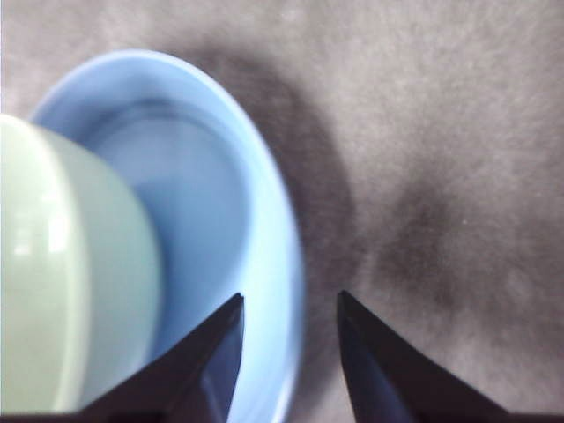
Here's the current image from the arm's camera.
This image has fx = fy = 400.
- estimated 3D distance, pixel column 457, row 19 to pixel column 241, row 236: 0.109 meters
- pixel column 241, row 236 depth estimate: 0.163 meters
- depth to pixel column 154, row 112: 0.189 meters
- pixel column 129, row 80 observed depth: 0.182 meters
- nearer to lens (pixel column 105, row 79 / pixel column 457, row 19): Pixel column 457, row 19
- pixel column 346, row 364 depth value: 0.109 meters
